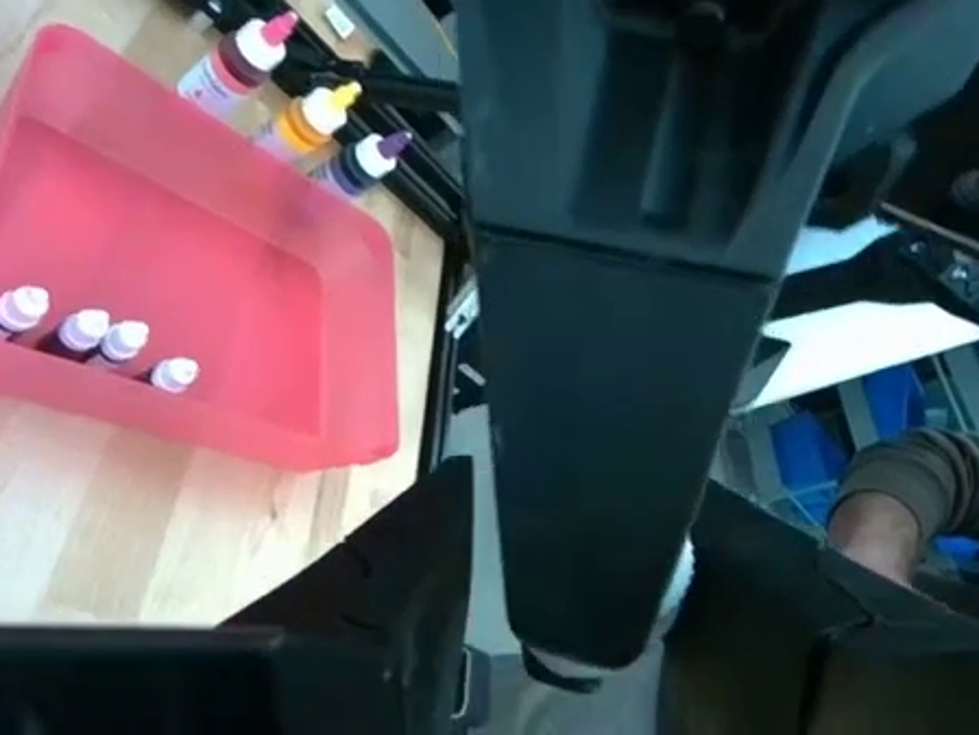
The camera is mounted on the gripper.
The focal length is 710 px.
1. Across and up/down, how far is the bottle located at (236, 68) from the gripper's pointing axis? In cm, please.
16.8 centimeters to the left; 7.1 centimeters up
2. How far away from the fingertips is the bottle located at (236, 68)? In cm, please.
approx. 42.6 centimeters
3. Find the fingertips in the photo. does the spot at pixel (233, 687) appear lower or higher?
lower
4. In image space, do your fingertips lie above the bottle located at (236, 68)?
no
